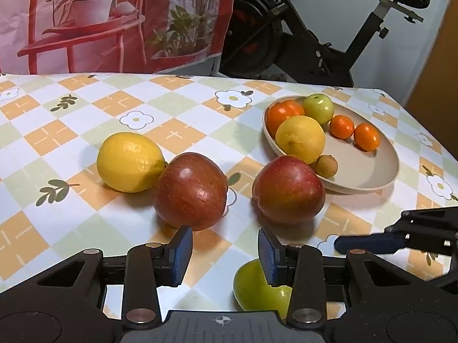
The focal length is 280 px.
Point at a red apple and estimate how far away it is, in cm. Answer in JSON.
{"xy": [288, 193], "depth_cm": 22.9}
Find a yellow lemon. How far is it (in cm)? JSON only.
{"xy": [131, 164], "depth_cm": 23.2}
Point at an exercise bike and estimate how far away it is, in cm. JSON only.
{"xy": [257, 43], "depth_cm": 131.6}
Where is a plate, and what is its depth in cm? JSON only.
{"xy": [362, 172], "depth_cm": 33.8}
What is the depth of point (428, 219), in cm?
18.8
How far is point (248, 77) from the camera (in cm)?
145.8
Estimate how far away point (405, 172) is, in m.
0.36
